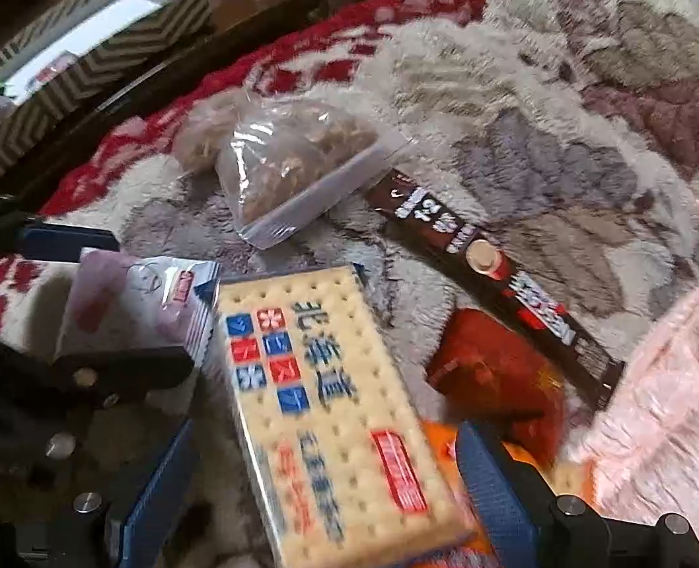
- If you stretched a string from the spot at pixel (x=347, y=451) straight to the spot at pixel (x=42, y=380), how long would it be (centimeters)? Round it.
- Approximately 9 centimeters
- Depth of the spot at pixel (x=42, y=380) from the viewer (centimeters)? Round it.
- Approximately 9 centimeters
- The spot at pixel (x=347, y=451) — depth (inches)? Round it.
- Approximately 4 inches
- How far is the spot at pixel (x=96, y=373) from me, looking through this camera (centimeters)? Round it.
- Approximately 11 centimeters
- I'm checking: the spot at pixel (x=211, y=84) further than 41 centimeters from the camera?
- Nope
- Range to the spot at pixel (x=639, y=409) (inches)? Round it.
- Approximately 6 inches
